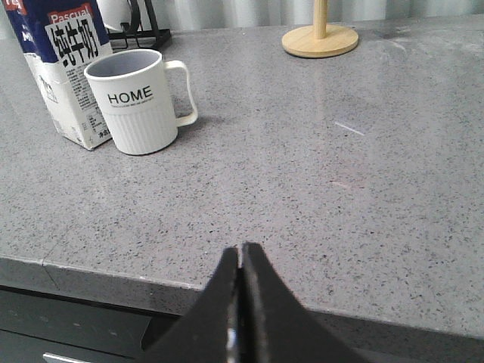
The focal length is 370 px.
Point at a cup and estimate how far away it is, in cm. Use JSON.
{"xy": [126, 79], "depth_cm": 37.2}
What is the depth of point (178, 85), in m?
0.584
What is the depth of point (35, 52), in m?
0.392
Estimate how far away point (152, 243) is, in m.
0.314
